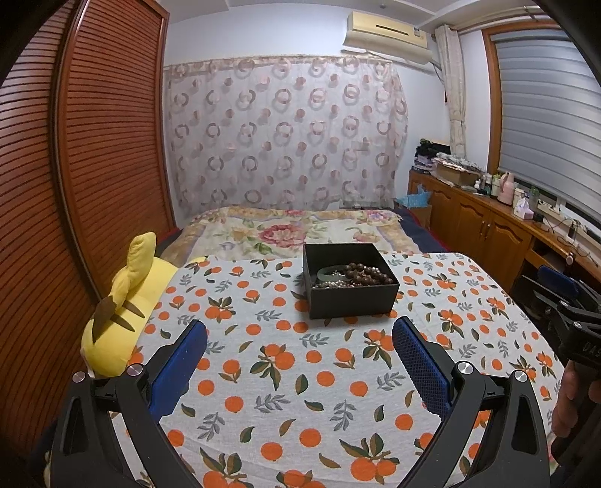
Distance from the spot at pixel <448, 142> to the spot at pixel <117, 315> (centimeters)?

277.1cm.

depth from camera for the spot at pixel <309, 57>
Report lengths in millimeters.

1523mm.

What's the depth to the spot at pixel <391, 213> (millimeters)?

1527mm.

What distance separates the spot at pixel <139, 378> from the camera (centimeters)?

5.8cm.

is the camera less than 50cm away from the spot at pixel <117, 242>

No.

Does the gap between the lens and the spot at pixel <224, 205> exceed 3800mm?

No.

